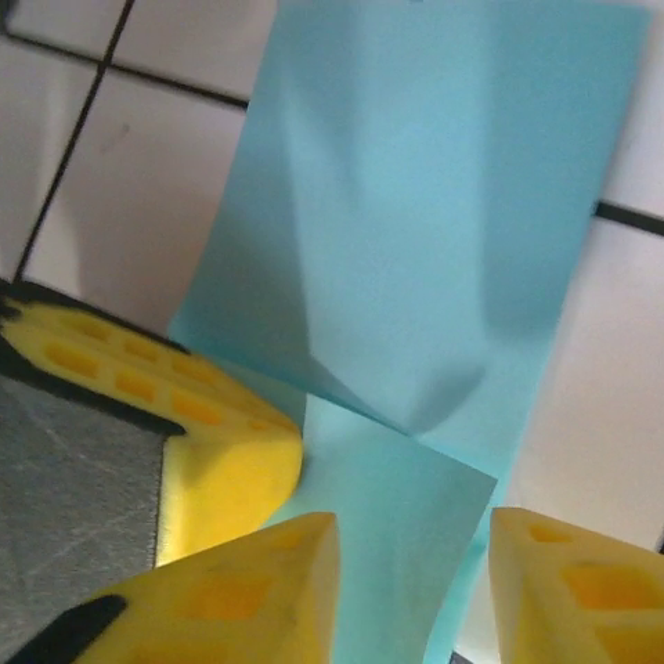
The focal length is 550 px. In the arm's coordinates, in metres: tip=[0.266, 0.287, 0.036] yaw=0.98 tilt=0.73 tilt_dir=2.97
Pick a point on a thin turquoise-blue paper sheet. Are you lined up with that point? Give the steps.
Thin turquoise-blue paper sheet: at (411, 192)
Going straight down, the gripper lands at: (454, 518)
Error right in the image ≈ -0.007 m
Error up in the image ≈ 0.075 m
Image right, in the arm's axes = (cos(yaw), sin(yaw)) = (cos(0.98), sin(0.98)) = (0.557, 0.830)
Image up, in the arm's axes = (-sin(yaw), cos(yaw)) = (-0.830, 0.557)
Move = error right × image right + error up × image up = -0.007 × (0.557, 0.830) + 0.075 × (-0.830, 0.557) = (-0.066, 0.036) m
New position = tip + move = (0.266, 0.287) + (-0.066, 0.036) = (0.200, 0.323) m
Distance to move = √((-0.066)² + 0.036²) = 0.075 m
Lined up (within 0.02 m)? 0.075 ≥ 0.02, so no
